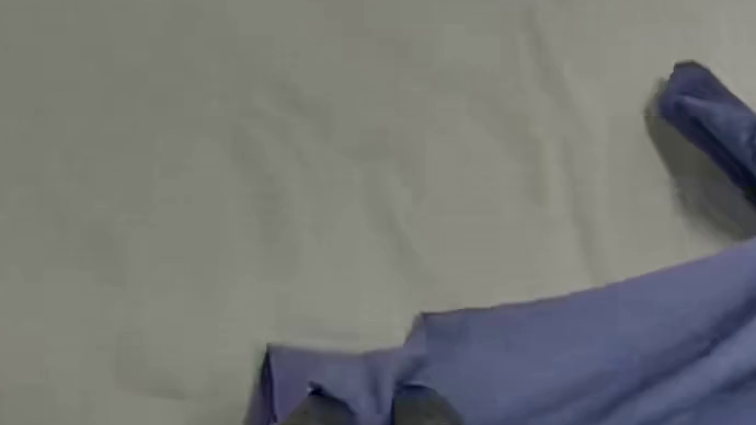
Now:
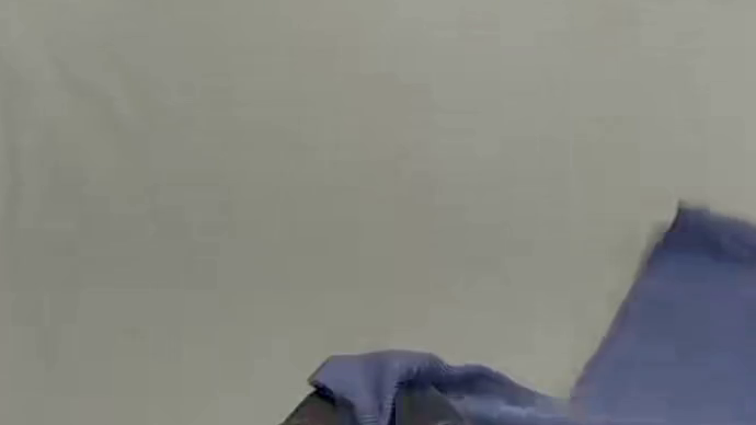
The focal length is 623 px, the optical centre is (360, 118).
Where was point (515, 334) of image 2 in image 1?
[130, 191]
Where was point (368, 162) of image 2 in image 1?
out of view
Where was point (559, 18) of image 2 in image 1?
out of view
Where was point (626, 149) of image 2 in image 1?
out of view
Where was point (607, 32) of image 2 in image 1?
out of view
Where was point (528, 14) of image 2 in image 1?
out of view
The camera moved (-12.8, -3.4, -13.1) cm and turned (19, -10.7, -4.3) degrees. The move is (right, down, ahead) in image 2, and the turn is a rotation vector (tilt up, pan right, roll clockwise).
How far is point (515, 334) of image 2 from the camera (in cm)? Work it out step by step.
Match in image 1: (130, 191)
Lens distortion: too large to triangulate
Depth by eye ≈ 32.1 cm
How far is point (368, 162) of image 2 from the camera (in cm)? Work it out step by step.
Match in image 1: out of view, so can't triangulate
Depth by eye ≈ 44.4 cm
